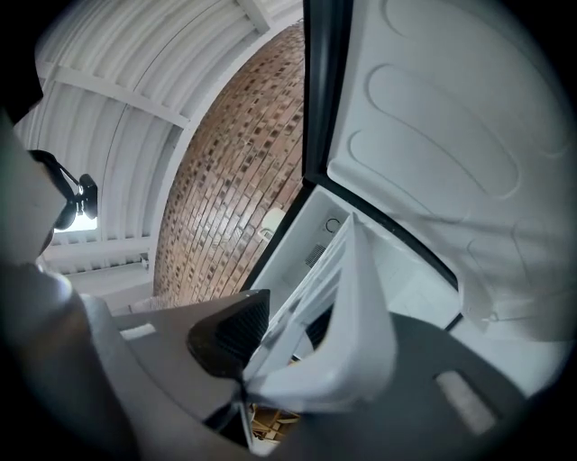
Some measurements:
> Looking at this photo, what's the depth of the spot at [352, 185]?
14.4 cm
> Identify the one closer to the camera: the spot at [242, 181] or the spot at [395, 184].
The spot at [395, 184]
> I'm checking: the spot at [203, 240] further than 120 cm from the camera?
No
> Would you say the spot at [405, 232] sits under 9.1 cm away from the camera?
No
